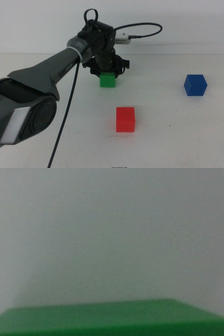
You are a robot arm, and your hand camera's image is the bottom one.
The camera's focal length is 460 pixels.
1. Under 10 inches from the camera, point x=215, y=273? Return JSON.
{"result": true}
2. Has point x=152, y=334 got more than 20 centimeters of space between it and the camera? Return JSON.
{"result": false}
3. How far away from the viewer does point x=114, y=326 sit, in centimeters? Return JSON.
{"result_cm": 9.8}
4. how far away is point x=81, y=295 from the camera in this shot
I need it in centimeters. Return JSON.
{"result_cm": 15.2}
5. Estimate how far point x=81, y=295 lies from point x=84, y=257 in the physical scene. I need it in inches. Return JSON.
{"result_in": 0.5}
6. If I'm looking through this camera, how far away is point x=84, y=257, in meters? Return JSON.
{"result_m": 0.152}
